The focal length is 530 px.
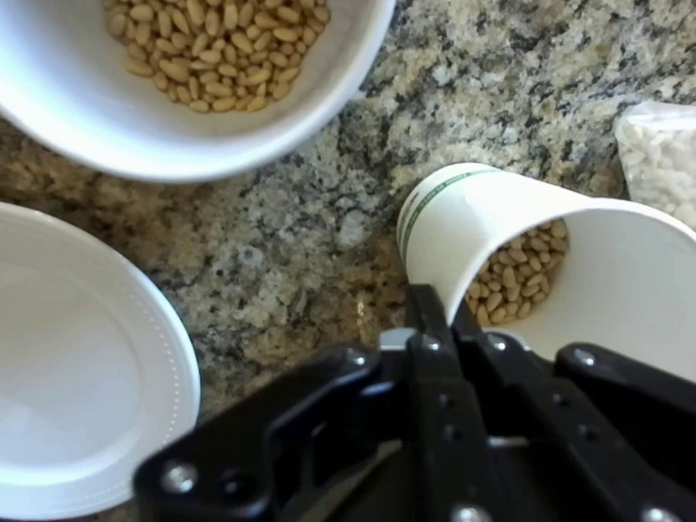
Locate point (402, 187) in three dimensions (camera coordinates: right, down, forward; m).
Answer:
(0.025, -0.034, 0.245)

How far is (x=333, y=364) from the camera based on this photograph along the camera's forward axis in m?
0.12

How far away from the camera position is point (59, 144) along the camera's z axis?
0.14m

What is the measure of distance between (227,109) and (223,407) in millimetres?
166

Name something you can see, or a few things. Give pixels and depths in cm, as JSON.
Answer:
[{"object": "cup", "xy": [620, 283], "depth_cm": 20.2}, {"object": "flat white dish", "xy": [12, 356], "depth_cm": 26.4}]

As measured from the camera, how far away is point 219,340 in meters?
0.27

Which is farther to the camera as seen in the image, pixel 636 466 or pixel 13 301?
pixel 13 301

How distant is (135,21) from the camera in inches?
7.62

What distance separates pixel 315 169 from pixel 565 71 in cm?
11.4

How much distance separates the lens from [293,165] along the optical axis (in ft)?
0.78

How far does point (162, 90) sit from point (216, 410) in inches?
6.80

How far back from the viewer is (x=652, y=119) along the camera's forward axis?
219 millimetres

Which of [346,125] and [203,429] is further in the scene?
[346,125]

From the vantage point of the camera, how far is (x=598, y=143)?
0.24 metres

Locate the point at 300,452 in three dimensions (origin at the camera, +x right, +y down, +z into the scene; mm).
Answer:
(-9, 37, 102)

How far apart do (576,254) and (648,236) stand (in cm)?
4.5

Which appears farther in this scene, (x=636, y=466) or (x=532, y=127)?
(x=532, y=127)

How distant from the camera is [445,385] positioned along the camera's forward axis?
10.3 centimetres
